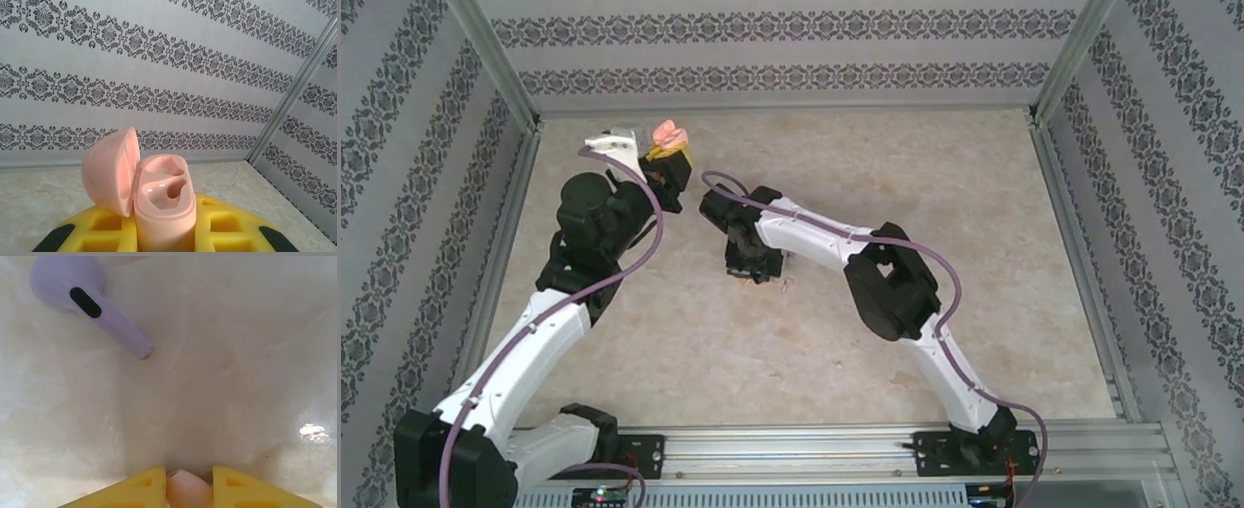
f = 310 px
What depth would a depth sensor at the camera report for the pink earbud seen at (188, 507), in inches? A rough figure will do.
~3in.
